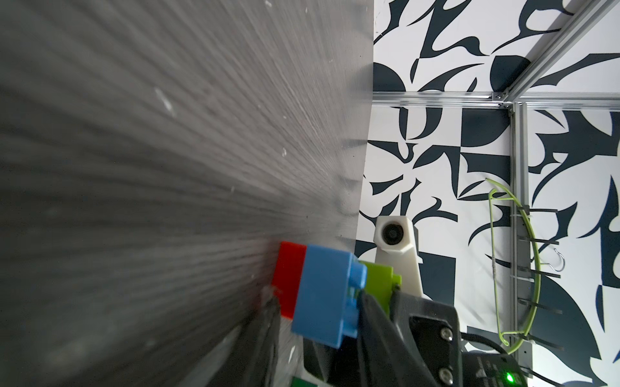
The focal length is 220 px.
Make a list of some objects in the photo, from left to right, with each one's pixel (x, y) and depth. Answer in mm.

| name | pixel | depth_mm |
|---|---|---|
| red toy block | [286, 279] | 99 |
| lime green toy block | [381, 280] | 128 |

